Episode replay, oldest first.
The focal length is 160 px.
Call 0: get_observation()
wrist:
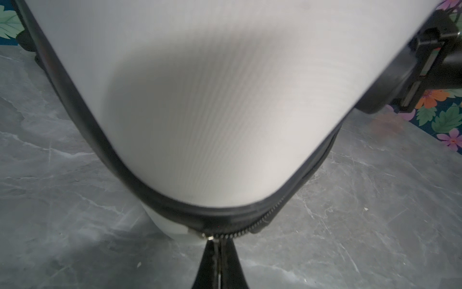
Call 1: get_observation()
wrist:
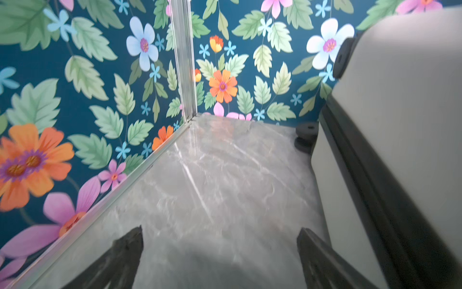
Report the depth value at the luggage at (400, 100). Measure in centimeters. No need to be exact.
It's roughly 12 cm from the lens.
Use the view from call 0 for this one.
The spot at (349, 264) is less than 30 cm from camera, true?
yes
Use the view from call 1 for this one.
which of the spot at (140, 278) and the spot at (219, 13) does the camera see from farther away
Farther: the spot at (219, 13)
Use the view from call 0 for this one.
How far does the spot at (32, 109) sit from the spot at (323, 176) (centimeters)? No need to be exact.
Best guess: 42 cm.
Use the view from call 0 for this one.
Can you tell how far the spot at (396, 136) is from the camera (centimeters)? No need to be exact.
Around 40 cm.
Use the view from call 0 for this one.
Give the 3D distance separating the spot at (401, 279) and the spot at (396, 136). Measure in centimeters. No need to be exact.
I get 36 cm.
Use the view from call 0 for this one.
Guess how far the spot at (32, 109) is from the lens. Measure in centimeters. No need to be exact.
21 cm, roughly.
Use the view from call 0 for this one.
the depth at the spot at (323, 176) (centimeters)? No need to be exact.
It's 25 cm away.
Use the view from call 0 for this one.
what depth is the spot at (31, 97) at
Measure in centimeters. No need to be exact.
Estimated at 22 cm.
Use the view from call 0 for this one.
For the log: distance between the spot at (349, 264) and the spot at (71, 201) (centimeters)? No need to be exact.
My estimate is 29 cm.
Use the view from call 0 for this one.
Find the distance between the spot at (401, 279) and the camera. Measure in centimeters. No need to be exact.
That's 18 cm.
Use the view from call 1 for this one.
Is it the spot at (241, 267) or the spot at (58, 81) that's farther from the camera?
The spot at (58, 81) sits farther back.
